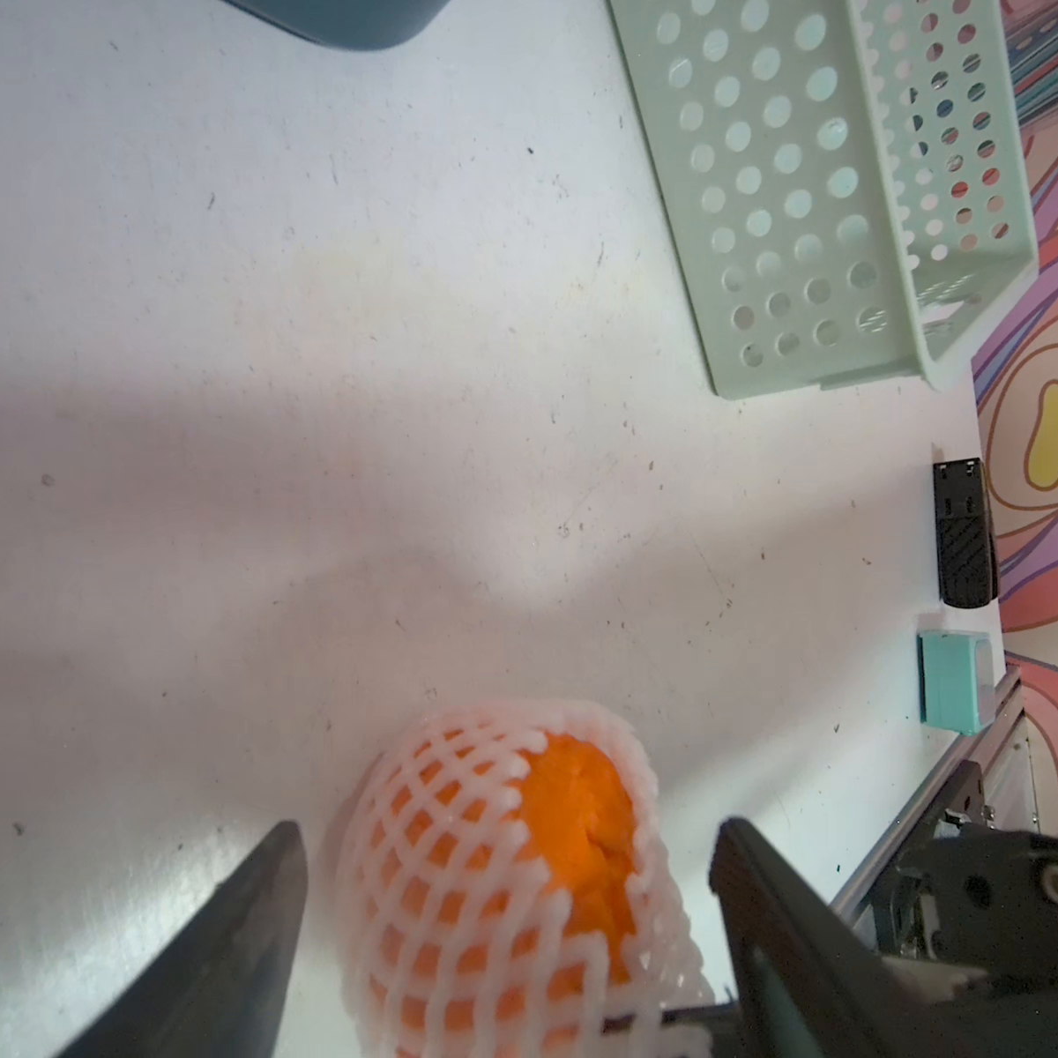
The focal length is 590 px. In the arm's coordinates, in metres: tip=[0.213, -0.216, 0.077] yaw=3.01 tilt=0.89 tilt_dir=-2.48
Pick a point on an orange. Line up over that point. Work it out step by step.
Orange: pixel (576, 824)
Where the gripper would land: (371, 785)
Offset right in the picture ~ 0.021 m
Offset up in the picture ~ -0.002 m
Picture right, in the arm's axes = (cos(yaw), sin(yaw)) = (cos(3.01), sin(3.01)) = (-0.991, 0.131)
Picture up, in the arm's axes = (-sin(yaw), cos(yaw)) = (-0.131, -0.991)
Move = offset right * picture right + offset up * picture up = 0.021 * (-0.991, 0.131) + (-0.002) * (-0.131, -0.991) = (-0.021, 0.005) m
Goal = tip + move = (0.213, -0.216) + (-0.021, 0.005) = (0.192, -0.211) m
Distance to move = sqrt((-0.021)**2 + 0.005**2) = 0.022 m
Lined up before the move (within 0.02 m)? 0.022 >= 0.02, so no
